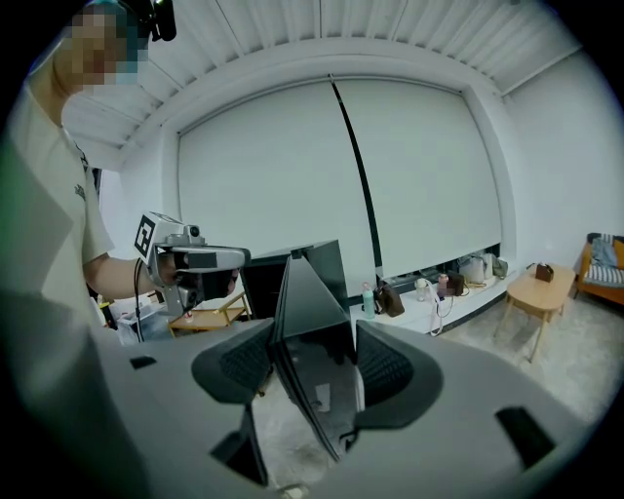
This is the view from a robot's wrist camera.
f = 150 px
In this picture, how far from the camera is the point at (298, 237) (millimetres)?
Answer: 1184 millimetres
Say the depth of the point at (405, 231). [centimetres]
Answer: 112.1 centimetres
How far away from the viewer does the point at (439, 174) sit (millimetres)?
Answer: 1044 millimetres
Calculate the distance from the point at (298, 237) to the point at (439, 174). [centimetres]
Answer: 142.7 centimetres
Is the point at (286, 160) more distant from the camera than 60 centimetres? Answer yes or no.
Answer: yes
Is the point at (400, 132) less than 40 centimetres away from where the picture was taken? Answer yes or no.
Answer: no
